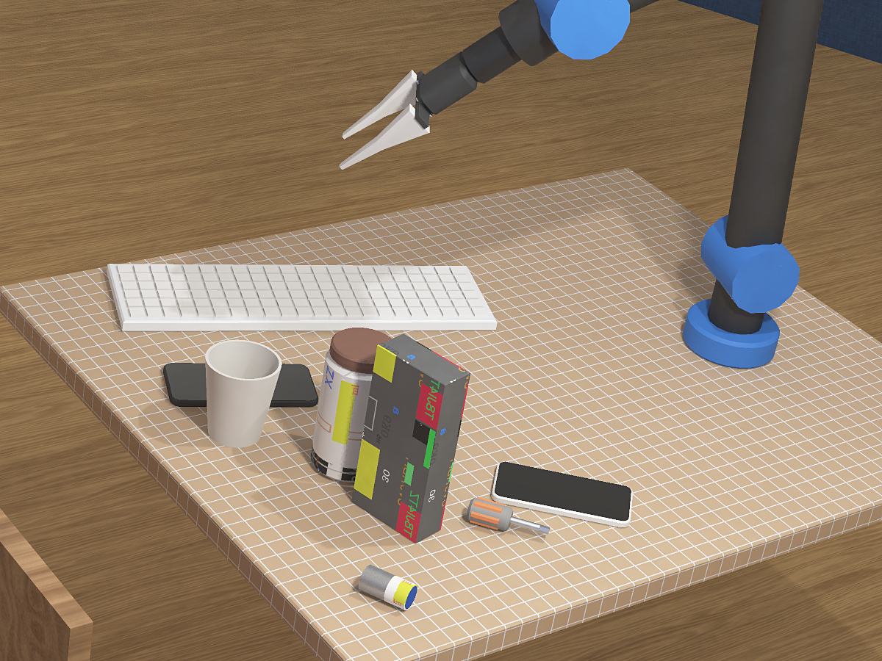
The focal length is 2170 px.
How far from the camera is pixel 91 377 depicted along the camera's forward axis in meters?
2.299

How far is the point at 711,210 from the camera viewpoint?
4327 mm

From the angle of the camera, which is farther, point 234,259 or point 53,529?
point 53,529

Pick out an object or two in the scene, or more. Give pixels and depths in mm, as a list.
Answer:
- cup [239, 390]: 2182 mm
- battery [387, 587]: 2030 mm

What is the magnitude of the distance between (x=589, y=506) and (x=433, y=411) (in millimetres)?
249

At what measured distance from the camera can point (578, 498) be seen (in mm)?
2231

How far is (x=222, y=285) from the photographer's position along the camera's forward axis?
97.54 inches

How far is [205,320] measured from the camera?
94.89 inches

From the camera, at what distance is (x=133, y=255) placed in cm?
380.8

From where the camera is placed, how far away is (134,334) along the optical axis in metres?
2.388

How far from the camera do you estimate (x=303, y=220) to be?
13.184 feet

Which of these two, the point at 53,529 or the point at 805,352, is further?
the point at 53,529

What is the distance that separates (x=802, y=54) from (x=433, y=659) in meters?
0.803

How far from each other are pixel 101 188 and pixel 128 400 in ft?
5.870

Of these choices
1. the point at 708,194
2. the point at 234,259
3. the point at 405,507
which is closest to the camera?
the point at 405,507

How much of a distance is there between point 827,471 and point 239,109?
7.430 feet

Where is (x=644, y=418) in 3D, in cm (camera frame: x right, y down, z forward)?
(22.6, 9.7, 240.4)

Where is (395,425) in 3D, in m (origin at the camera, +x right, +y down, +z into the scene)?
(-0.044, 0.092, 2.101)
